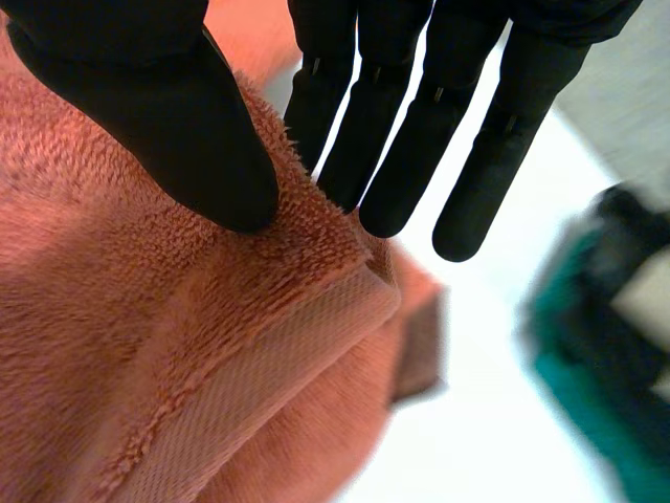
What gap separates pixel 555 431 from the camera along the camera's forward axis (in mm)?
238

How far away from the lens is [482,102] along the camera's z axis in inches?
17.14

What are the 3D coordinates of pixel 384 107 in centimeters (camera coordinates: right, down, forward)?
(1.7, -4.4, 12.8)

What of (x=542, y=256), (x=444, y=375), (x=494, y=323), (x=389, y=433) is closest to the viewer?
(x=389, y=433)

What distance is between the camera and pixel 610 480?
23.2cm

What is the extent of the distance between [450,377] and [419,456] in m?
0.047

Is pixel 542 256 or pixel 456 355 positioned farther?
pixel 542 256

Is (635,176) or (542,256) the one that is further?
(635,176)

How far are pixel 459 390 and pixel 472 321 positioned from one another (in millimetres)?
48

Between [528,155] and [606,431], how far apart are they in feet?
0.968

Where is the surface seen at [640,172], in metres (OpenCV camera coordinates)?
(0.392, -0.096, 0.518)

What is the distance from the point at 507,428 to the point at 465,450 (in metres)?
0.037

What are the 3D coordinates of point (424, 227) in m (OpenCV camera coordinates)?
(0.060, -0.013, 0.267)

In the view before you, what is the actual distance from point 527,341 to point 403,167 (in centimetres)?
19.1

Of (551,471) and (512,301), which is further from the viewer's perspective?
(512,301)

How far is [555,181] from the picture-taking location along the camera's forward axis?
437mm

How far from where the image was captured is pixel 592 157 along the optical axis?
545 millimetres

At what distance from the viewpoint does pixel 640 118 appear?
49.8 cm

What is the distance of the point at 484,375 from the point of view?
0.229 metres

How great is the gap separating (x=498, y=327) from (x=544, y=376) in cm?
3.7

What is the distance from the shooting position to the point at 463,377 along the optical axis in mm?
220

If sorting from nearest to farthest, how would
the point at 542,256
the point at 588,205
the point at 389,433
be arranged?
the point at 389,433
the point at 542,256
the point at 588,205

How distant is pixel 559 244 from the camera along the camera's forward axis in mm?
364
